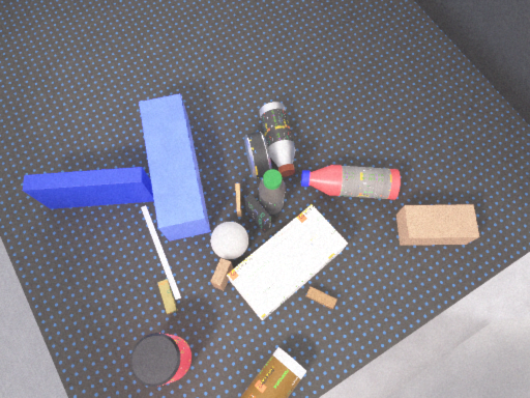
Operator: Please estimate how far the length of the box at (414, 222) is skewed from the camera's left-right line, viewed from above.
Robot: 1°
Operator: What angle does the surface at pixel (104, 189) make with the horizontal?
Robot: 89°
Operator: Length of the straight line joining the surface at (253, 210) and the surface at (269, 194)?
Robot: 2.4 in
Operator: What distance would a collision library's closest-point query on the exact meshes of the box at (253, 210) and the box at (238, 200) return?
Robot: 0.4 in
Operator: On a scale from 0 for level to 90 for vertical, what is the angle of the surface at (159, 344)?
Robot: 0°
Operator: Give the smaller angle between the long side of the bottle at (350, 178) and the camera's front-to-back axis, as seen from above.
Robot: 86°
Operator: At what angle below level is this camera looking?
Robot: 70°
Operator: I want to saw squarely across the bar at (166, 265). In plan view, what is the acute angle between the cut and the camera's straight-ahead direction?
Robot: 66°
